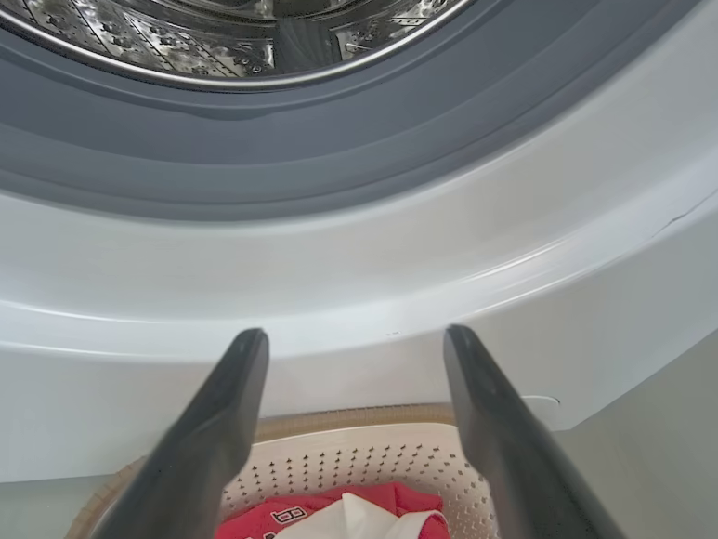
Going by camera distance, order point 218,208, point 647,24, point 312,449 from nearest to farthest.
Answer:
point 647,24
point 218,208
point 312,449

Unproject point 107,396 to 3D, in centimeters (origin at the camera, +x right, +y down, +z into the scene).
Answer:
(-15.1, 7.7, 27.0)

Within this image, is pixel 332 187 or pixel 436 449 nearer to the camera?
pixel 332 187

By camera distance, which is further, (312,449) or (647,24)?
(312,449)

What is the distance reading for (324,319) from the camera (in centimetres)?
25.3

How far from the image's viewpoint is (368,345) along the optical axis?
9.99 inches

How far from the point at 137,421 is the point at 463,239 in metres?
0.25

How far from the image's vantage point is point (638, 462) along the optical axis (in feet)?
1.50

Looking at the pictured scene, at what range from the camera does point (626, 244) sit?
21.0 cm

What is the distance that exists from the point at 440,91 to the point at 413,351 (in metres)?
0.15

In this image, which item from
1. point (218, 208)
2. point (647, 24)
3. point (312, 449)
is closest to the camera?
point (647, 24)

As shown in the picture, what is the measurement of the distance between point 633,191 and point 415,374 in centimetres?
16.0

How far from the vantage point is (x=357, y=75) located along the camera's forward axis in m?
0.20

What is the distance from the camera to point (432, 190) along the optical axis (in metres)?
0.20

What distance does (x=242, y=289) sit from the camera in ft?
0.77

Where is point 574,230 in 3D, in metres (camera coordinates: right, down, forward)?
(0.102, -0.018, 0.217)

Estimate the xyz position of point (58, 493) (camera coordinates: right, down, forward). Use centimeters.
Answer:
(-26.4, 19.8, 38.9)

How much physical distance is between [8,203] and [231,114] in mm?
94

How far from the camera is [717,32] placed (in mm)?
148

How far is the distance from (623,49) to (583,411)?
0.38 metres

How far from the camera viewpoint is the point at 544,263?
22.6cm

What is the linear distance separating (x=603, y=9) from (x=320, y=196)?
0.380ft
